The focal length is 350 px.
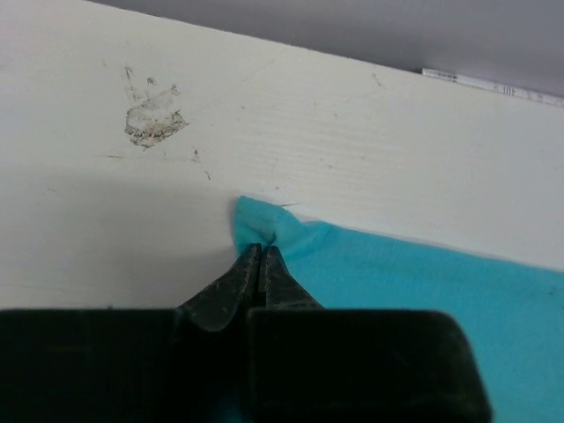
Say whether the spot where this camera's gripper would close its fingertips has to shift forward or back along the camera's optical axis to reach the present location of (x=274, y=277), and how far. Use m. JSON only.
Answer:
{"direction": "back", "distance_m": 0.045}

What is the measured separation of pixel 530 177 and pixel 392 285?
4.11 inches

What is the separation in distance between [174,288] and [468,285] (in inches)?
5.35

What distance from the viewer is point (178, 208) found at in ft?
0.499

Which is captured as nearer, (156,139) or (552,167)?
(156,139)

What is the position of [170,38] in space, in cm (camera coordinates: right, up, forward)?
(-5.0, 8.5, 16.4)

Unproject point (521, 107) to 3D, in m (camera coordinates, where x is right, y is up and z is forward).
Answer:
(0.138, 0.060, 0.192)

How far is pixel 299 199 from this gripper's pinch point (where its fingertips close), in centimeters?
3.2

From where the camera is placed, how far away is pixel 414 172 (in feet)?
0.572

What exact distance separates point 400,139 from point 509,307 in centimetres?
9.7

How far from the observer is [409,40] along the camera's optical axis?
0.185 meters

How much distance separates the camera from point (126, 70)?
0.520ft

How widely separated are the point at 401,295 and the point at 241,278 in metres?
0.089

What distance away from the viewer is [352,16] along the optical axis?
6.96 inches

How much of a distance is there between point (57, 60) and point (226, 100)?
7.7cm

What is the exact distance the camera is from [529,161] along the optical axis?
0.187 meters

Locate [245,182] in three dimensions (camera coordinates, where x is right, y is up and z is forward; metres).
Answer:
(-0.014, 0.015, 0.159)

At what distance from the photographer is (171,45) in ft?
0.538

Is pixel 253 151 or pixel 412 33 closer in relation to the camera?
pixel 253 151

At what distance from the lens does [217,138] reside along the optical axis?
160mm

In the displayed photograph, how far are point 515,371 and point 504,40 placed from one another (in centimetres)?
17.0

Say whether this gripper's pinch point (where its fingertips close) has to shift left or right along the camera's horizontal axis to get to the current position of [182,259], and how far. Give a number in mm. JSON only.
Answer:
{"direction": "left", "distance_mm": 35}

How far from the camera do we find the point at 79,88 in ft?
0.504

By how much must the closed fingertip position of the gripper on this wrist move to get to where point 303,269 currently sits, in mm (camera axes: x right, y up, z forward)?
(18, -7, 2)
